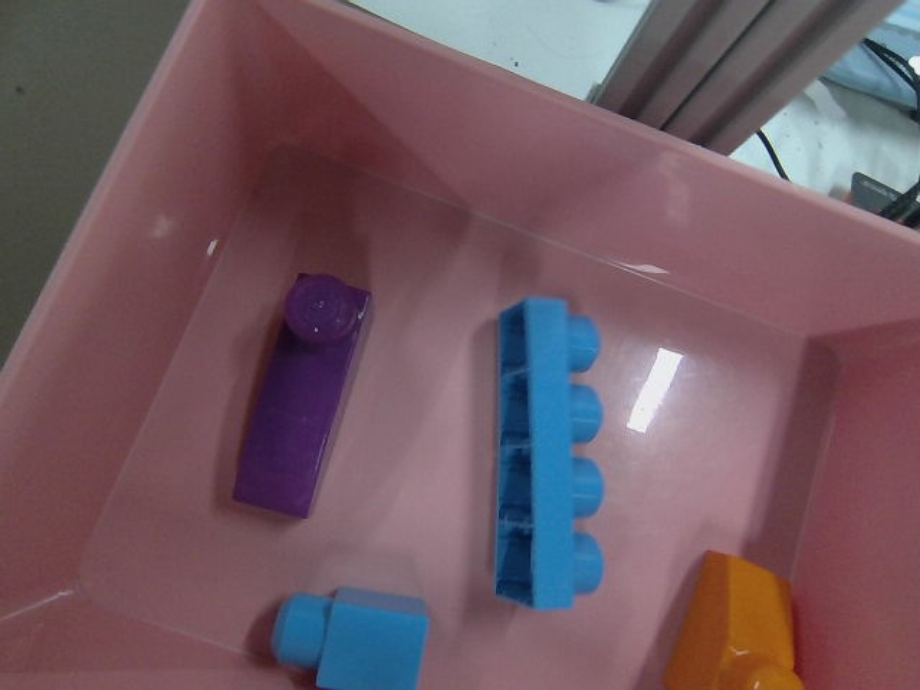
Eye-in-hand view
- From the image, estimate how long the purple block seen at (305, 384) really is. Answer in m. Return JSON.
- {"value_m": 0.097}
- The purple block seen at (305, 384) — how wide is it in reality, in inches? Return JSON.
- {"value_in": 1.3}
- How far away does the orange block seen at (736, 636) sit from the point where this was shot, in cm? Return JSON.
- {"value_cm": 26.3}
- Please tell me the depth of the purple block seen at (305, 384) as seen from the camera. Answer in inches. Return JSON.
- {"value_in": 10.8}
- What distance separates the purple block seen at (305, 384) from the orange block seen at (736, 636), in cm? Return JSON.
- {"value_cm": 19.9}
